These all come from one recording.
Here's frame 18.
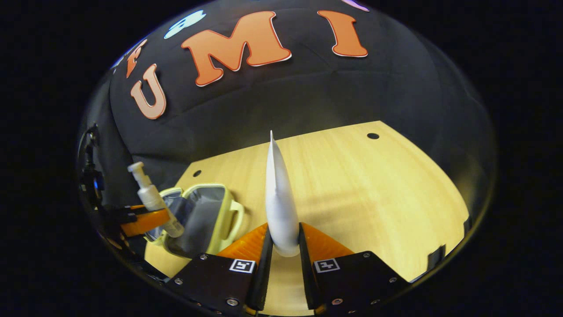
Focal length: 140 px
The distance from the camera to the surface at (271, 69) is 38.3 centimetres.
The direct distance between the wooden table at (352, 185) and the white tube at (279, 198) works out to 32.4 centimetres.
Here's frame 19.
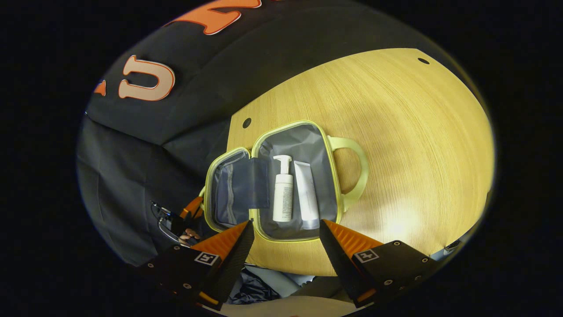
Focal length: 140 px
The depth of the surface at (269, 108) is 51.3 centimetres.
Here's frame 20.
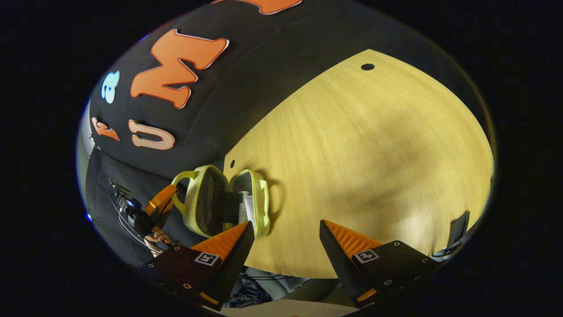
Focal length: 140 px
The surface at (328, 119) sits 39.8 centimetres from the camera.
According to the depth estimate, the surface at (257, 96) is 50.8 centimetres from the camera.
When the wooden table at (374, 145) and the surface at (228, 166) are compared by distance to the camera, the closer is the wooden table at (374, 145).
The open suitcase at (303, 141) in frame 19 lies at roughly 36.7 centimetres from the camera.
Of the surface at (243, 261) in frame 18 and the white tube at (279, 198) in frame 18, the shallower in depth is the surface at (243, 261) in frame 18.
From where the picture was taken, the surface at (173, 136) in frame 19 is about 49.2 centimetres away.
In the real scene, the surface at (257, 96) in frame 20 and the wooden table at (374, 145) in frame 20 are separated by 46.8 centimetres, point to point.
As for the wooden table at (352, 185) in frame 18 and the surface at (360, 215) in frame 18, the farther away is the wooden table at (352, 185) in frame 18.
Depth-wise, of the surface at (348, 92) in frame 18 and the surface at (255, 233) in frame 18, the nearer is the surface at (255, 233) in frame 18.
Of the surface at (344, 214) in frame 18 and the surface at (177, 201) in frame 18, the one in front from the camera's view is the surface at (344, 214) in frame 18.
